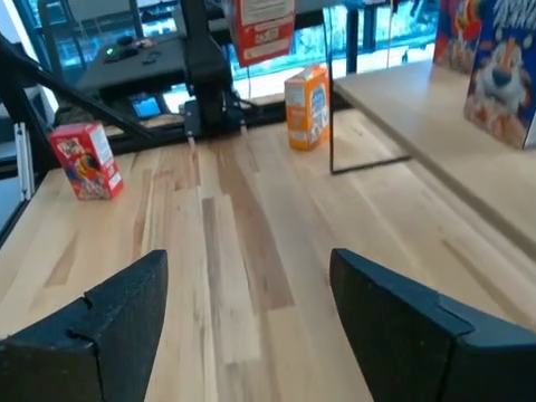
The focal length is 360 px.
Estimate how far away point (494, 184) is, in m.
0.245
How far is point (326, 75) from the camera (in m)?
0.601
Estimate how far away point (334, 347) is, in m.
0.328
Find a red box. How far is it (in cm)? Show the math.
Location: (79, 140)
Opposite edges: (72, 124), (100, 198)
Size in pixels = sqrt((100 - 72)^2 + (198 - 124)^2) = 79 px
Actual size: about 12.9 cm
Distance = focal length * actual size / size in pixels = 360 * 12.9 / 79 = 58.8 cm
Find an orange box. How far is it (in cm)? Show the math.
Location: (307, 98)
Opposite edges: (305, 68), (310, 149)
Size in pixels = sqrt((310 - 305)^2 + (149 - 68)^2) = 81 px
Actual size: about 13.3 cm
Distance = focal length * actual size / size in pixels = 360 * 13.3 / 81 = 59.1 cm
